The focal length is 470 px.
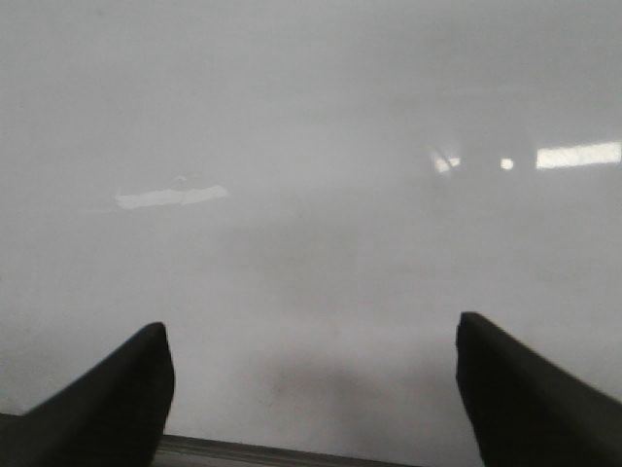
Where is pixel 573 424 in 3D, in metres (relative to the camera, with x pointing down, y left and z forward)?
(0.029, -0.037, 0.069)

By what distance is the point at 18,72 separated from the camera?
0.875ft

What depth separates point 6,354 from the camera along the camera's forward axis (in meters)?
0.28

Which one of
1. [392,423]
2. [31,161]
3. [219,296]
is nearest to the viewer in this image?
[392,423]

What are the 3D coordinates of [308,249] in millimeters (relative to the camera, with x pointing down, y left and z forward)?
(12, 3, 222)

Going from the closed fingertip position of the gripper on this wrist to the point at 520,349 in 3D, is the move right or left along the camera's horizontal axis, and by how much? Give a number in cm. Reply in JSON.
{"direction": "right", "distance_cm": 3.9}

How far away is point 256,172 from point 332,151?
0.04 meters

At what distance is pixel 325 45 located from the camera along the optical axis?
225 mm

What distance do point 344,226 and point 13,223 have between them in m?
0.19

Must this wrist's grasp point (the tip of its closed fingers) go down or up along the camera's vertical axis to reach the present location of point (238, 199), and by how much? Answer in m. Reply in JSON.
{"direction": "up", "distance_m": 0.043}

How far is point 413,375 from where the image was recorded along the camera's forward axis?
212mm

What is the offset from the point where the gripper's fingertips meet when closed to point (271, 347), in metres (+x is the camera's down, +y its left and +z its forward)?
(0.028, 0.021, 0.111)

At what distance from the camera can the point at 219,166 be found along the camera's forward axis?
0.23 meters

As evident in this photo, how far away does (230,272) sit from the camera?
232 millimetres

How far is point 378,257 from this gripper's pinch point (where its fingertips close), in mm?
103

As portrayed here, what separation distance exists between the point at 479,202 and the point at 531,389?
0.14m

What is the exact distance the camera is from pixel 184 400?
0.24 m

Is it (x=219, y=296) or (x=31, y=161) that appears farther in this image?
(x=31, y=161)

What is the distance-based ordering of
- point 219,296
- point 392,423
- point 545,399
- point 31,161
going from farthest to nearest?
point 31,161, point 219,296, point 392,423, point 545,399

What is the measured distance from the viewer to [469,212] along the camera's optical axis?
0.21 metres

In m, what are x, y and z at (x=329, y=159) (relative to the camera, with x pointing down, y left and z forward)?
(-0.030, -0.007, 0.221)

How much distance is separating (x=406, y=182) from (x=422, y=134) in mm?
22

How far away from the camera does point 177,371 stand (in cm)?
24.2

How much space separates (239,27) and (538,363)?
20.5cm

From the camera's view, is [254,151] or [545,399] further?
[254,151]

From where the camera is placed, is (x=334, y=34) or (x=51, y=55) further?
(x=51, y=55)

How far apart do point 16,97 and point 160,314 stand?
147mm
